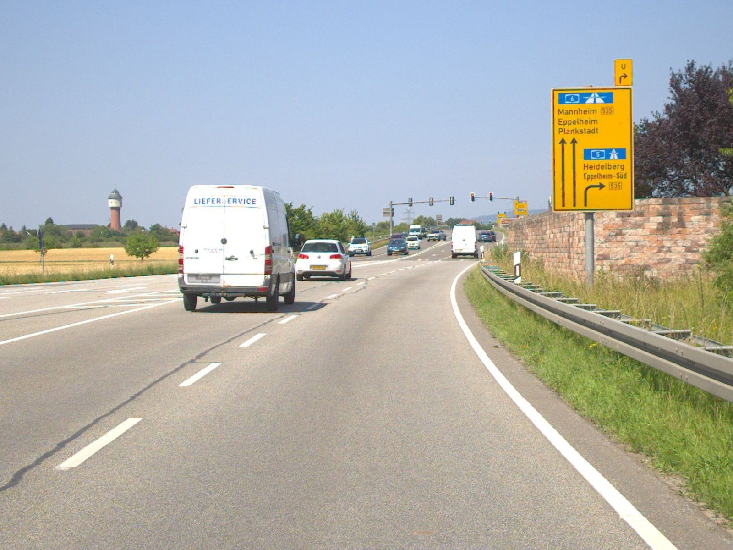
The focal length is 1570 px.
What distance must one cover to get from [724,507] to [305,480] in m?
2.67

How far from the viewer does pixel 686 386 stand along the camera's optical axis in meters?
12.7

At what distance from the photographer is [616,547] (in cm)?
794

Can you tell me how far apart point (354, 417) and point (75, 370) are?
557 cm

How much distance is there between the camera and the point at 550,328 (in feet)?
70.9

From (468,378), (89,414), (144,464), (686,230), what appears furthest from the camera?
(686,230)

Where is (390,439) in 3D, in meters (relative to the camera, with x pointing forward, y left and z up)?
(12.15, -0.19, -1.27)

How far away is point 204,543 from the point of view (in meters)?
7.95

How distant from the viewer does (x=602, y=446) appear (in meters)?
11.8

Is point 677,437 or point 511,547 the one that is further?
point 677,437

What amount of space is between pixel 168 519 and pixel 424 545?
1618mm

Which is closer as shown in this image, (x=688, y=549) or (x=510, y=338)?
(x=688, y=549)

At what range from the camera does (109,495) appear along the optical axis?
9439 millimetres

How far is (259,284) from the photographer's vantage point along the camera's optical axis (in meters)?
31.3

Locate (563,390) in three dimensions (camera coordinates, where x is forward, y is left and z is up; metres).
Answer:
(16.08, -2.02, -1.18)

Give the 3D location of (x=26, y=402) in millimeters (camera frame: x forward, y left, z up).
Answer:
(14624, 3163, -1179)

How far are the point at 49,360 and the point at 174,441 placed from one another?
26.3 feet

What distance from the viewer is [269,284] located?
1234 inches

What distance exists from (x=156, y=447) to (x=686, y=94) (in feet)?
125

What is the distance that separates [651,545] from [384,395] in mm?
7667

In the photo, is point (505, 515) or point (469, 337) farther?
point (469, 337)

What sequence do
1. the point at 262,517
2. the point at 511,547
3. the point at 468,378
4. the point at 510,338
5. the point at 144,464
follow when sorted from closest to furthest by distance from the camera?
the point at 511,547, the point at 262,517, the point at 144,464, the point at 468,378, the point at 510,338

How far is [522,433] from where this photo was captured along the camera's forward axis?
1261 cm
